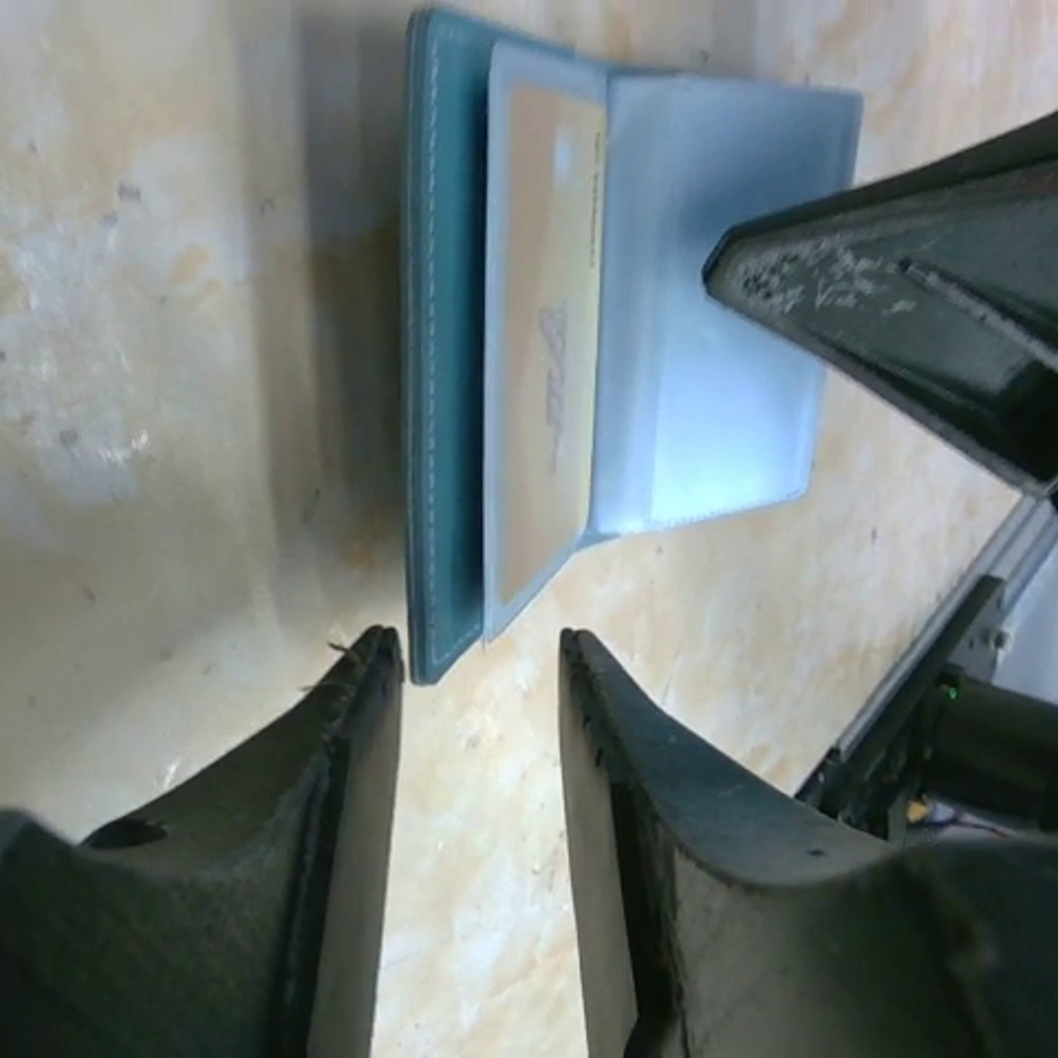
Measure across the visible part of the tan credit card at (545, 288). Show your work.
Actual size ≈ 8.6 cm
Edge pixels: (536, 577), (552, 90)
Size in the image = √((552 − 536)² + (577 − 90)²) = 487 px
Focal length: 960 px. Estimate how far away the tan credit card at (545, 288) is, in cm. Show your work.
Depth = focal length × actual size ÷ size in the image = 960 × 8.6 ÷ 487 = 17.0 cm
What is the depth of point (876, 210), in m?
0.173
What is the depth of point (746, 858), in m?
0.065
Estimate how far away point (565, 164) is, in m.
0.169
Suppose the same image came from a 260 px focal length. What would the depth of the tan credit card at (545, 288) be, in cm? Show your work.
Depth = focal length × actual size ÷ size in the image = 260 × 8.6 ÷ 487 = 4.6 cm
